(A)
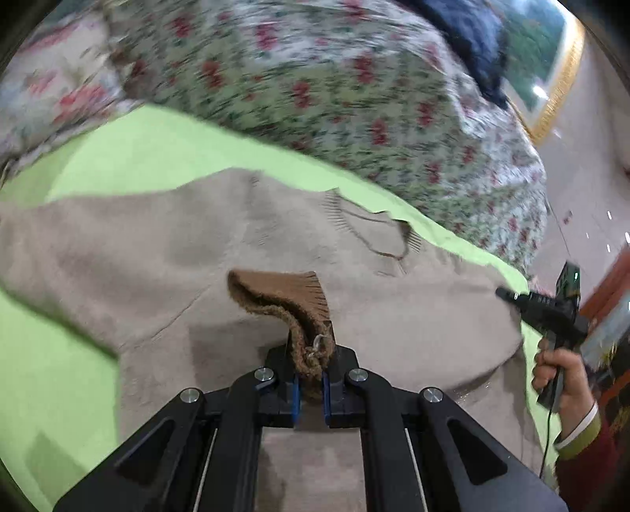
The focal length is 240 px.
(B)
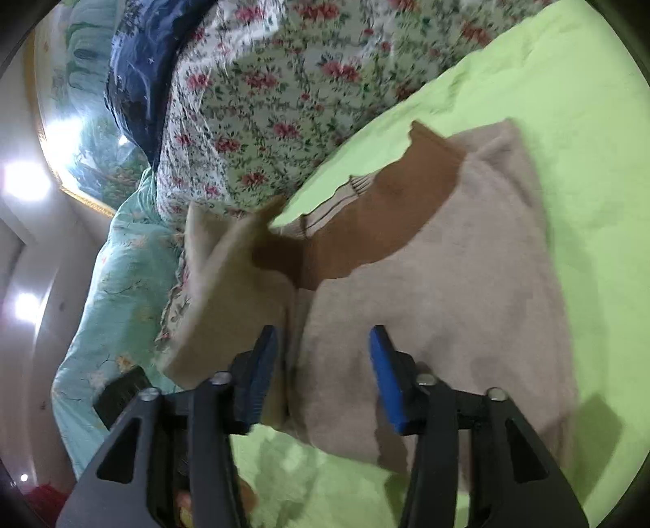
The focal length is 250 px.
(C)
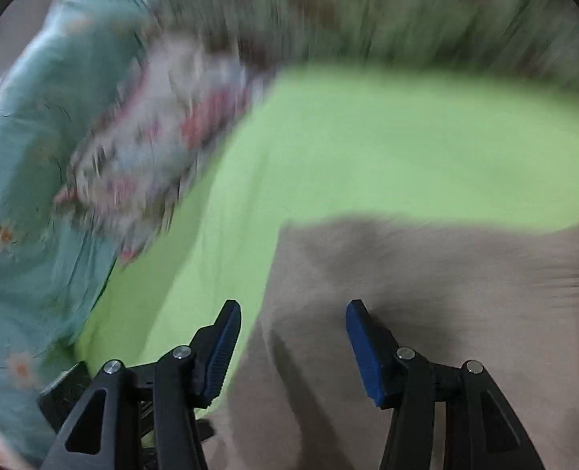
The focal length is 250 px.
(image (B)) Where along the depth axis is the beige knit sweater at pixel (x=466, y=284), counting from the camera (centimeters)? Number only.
15.2
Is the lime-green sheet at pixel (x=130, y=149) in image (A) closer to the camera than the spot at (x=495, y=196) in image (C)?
No
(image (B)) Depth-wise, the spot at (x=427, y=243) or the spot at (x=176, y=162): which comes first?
spot at (x=427, y=243)
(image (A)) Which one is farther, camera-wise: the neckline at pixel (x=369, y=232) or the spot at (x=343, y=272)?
neckline at pixel (x=369, y=232)
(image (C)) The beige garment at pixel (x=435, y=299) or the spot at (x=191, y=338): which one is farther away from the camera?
spot at (x=191, y=338)
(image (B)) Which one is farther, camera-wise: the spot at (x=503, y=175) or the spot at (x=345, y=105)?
spot at (x=345, y=105)
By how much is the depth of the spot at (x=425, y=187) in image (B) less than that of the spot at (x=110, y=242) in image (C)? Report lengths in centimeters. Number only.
21.8
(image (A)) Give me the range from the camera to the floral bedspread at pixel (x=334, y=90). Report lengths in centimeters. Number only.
29.2
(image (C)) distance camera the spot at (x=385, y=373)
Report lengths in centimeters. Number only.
6.8
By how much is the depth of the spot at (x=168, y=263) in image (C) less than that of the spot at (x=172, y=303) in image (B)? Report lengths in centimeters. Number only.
35.3
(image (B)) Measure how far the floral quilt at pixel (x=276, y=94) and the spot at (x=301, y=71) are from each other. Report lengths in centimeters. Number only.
5.7
